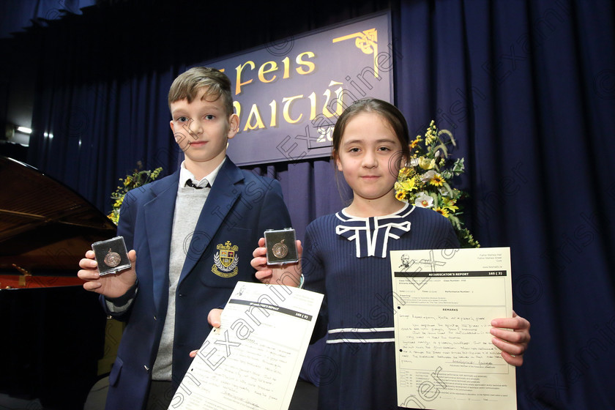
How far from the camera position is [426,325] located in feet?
2.74

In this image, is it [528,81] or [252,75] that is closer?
[528,81]

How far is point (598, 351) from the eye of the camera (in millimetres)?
2322

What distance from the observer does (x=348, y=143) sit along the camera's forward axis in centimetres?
103

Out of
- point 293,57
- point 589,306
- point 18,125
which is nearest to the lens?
point 589,306

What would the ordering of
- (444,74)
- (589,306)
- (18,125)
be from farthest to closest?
(18,125), (444,74), (589,306)

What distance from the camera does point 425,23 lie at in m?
3.08

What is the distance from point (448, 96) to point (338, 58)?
1.11m

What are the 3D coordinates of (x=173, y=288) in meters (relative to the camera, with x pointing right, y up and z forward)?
(-0.41, -0.26, 1.08)

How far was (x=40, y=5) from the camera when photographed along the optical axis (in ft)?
13.4

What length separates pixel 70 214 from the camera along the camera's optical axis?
7.66ft

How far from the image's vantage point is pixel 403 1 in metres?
3.21

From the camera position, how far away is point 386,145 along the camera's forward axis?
1.01m

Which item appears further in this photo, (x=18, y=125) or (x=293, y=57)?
(x=18, y=125)

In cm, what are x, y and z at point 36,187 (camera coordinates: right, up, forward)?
(-162, 10, 210)

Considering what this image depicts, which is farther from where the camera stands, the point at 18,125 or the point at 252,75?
the point at 18,125

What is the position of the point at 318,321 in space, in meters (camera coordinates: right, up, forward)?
(0.03, -0.33, 1.01)

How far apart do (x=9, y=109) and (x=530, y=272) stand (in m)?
6.67

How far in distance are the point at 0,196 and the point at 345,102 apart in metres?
2.67

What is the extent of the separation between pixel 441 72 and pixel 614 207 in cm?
159

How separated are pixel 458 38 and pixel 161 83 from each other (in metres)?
3.61

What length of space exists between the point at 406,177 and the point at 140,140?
12.3 ft

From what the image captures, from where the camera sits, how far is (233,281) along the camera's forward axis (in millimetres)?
1074
